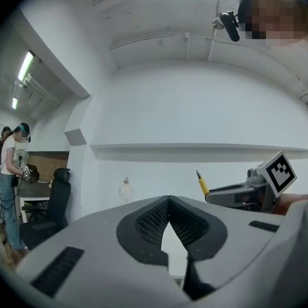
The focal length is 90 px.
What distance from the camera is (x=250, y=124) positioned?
0.62 m

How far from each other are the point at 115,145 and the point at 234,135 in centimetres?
122.6

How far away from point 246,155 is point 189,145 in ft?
2.35

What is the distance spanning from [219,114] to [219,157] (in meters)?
0.46

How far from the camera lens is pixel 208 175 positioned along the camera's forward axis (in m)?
0.78

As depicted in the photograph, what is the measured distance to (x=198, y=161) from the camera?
2.730 feet

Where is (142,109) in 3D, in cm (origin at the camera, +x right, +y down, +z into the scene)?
(-13.6, -47.8, 93.3)

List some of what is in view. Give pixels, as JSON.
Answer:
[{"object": "knife", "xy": [202, 183]}]

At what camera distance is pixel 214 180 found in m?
0.75

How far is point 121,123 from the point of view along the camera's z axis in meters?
0.95

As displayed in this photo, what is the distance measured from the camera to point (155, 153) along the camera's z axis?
0.95 metres

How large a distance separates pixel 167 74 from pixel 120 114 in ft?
2.84

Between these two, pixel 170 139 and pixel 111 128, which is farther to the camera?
pixel 111 128

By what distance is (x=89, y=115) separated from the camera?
957 mm

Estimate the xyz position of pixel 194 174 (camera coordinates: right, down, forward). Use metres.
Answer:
(0.392, 0.200, 0.814)

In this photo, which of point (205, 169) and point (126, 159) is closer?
point (205, 169)

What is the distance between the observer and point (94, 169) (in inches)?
42.13
